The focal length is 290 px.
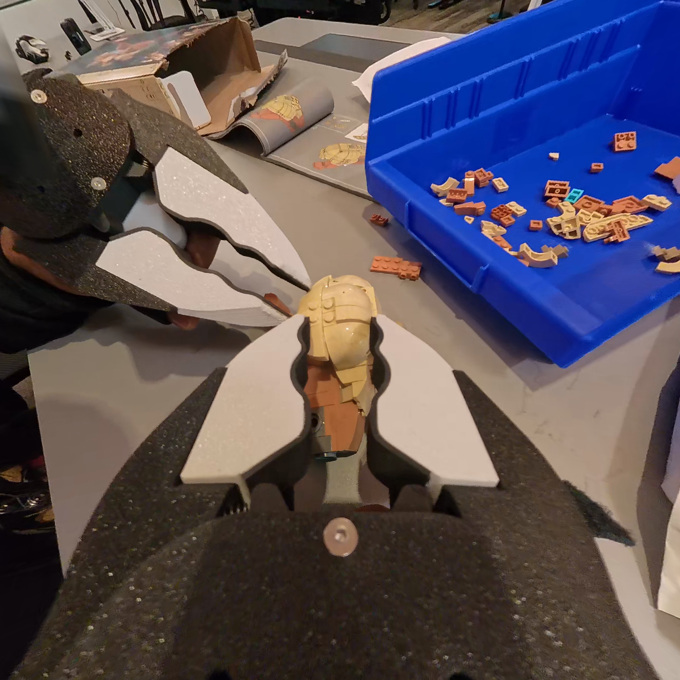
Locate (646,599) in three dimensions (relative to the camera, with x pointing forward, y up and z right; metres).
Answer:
(0.117, -0.106, 0.126)

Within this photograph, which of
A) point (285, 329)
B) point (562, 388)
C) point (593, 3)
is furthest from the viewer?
point (593, 3)

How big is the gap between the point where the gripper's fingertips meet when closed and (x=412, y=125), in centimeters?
18.6

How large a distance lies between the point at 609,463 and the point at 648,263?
14.8cm

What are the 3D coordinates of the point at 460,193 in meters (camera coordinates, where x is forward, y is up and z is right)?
(0.255, 0.131, 0.108)

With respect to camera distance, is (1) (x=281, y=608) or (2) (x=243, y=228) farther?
(2) (x=243, y=228)

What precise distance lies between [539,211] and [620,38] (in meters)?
0.170

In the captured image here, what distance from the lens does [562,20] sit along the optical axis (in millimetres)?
216

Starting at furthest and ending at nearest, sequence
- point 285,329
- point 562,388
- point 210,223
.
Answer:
point 562,388, point 210,223, point 285,329

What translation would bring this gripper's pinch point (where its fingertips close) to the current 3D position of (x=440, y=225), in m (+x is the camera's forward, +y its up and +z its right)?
(0.037, 0.063, 0.064)

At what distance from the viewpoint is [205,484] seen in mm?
62

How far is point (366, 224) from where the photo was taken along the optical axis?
0.889 feet

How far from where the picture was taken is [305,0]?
79.43 inches

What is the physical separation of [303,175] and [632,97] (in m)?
0.333

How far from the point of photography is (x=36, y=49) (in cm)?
144.8

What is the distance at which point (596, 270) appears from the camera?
0.657 feet

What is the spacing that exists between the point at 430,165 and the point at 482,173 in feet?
0.177

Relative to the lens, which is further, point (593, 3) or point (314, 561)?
point (593, 3)

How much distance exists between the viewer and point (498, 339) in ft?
0.616

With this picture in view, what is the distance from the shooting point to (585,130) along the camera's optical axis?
0.289 metres

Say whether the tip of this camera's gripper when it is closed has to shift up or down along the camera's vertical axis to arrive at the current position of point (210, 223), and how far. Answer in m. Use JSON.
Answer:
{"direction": "up", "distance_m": 0.048}

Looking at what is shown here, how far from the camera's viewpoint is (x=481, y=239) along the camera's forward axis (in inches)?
6.57

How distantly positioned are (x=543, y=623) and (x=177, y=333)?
0.257 m

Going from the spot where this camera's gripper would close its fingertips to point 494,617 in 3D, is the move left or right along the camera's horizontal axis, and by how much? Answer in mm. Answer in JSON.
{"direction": "right", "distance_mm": 23}

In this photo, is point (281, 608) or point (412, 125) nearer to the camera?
point (281, 608)

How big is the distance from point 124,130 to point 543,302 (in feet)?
0.697

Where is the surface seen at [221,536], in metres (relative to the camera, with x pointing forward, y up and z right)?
(0.049, -0.034, -0.020)
